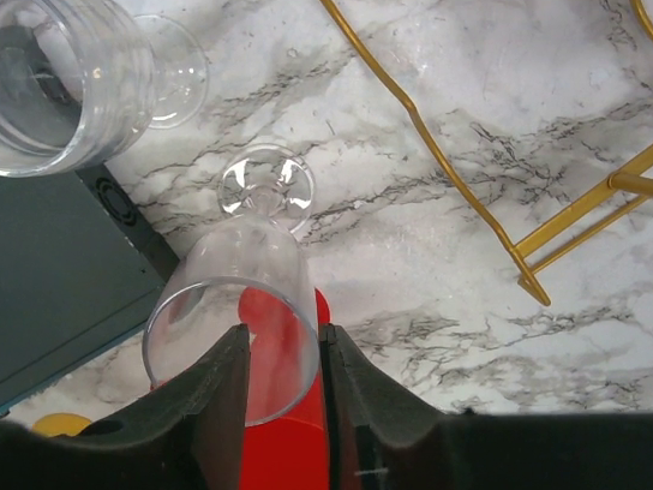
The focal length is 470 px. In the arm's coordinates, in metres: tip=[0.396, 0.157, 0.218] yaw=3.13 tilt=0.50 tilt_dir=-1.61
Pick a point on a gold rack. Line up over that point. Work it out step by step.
Gold rack: at (628, 179)
Spot straight below the gripper: (293, 199)
Error right in the image ≈ 0.199 m
Error up in the image ≈ 0.021 m
Image right, in the arm's axes = (cos(yaw), sin(yaw)) = (cos(3.13), sin(3.13)) = (-1.000, 0.012)
Image up, in the arm's axes = (-sin(yaw), cos(yaw)) = (-0.012, -1.000)
Move = error right × image right + error up × image up = 0.199 × (-1.000, 0.012) + 0.021 × (-0.012, -1.000) = (-0.199, -0.019) m
Target = tip + move = (0.396, 0.157) + (-0.199, -0.019) = (0.197, 0.138) m
Length of the move = √((-0.199)² + (-0.019)²) = 0.200 m
Lined up to begin with (within 0.02 m)? 0.200 ≥ 0.02, so no
